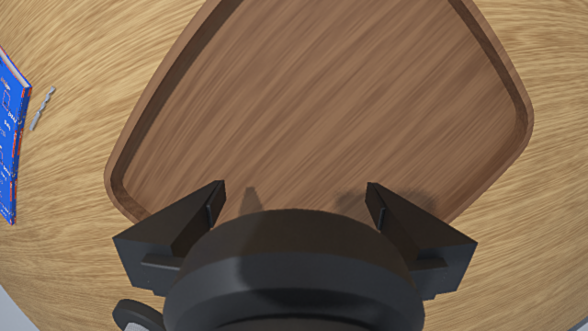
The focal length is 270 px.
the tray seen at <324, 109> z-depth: 17 cm
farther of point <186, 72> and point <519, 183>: point <519, 183>
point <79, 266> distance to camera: 25 cm
